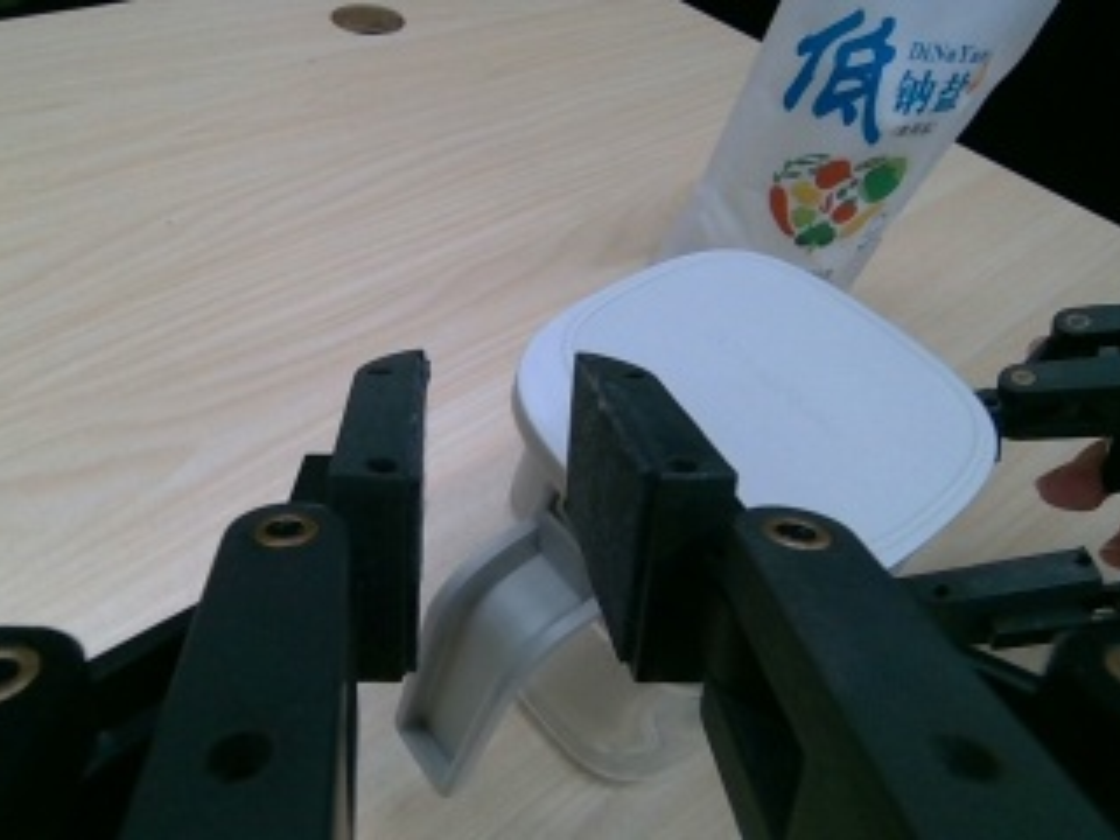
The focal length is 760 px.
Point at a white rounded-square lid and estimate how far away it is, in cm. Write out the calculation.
Position in the image: (845, 425)
Edge pixels: (533, 341), (996, 450)
Apparent size = sqrt((996 - 533)^2 + (450 - 341)^2) = 476 px
True size: about 8.7 cm
Depth = focal length * true size / apparent size = 760 * 8.7 / 476 = 13.9 cm
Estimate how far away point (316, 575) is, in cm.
7.0
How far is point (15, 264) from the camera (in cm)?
31.0
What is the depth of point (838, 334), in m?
0.155
